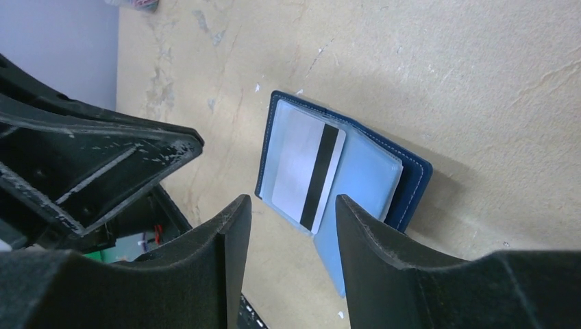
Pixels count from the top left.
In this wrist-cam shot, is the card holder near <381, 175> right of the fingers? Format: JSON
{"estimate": true}
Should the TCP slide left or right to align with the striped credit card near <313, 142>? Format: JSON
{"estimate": "right"}
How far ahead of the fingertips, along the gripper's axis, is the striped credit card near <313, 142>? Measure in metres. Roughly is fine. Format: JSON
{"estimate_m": 0.08}
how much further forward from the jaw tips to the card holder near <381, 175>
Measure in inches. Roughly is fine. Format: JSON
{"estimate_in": 1}
